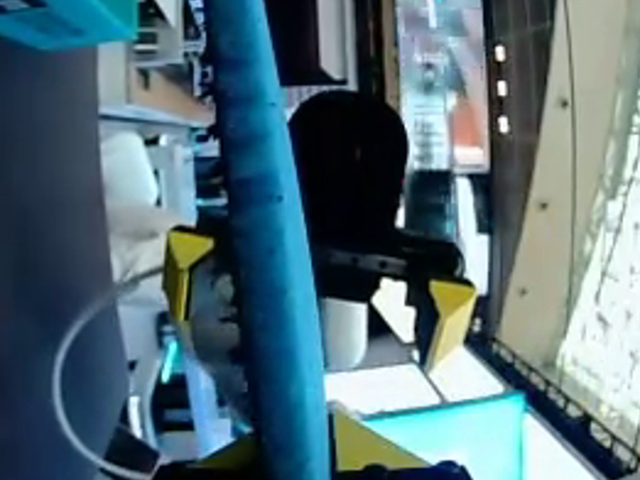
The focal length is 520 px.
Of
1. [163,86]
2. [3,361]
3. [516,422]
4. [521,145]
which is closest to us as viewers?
[3,361]

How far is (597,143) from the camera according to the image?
19.010 feet

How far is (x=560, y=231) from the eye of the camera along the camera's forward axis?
641.7 cm

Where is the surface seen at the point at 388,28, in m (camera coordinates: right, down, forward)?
(1.016, -3.121, 7.168)

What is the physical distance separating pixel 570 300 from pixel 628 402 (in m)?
1.660

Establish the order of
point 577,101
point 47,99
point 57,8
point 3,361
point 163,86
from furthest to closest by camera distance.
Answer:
point 577,101
point 163,86
point 47,99
point 3,361
point 57,8

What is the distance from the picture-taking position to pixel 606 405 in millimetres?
5041

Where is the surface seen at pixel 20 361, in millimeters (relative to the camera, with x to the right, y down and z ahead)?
(-343, 143, 516)

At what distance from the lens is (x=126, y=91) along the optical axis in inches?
91.58

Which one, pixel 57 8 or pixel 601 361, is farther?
pixel 601 361

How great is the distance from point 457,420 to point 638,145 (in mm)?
5298

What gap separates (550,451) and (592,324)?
2.839m

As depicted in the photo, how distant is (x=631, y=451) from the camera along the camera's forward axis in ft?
13.886

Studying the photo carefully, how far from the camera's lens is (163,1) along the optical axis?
1.946 meters

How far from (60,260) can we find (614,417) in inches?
226.93

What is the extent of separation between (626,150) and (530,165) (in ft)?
5.102

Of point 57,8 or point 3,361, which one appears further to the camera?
point 3,361

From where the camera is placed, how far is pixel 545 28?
6089 millimetres

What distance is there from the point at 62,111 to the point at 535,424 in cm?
412.2

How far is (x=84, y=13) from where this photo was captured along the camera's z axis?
448mm

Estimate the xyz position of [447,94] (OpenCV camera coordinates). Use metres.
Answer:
(1.902, -2.160, 7.355)

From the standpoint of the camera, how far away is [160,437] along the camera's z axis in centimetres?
321.8

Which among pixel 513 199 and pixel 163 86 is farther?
pixel 513 199
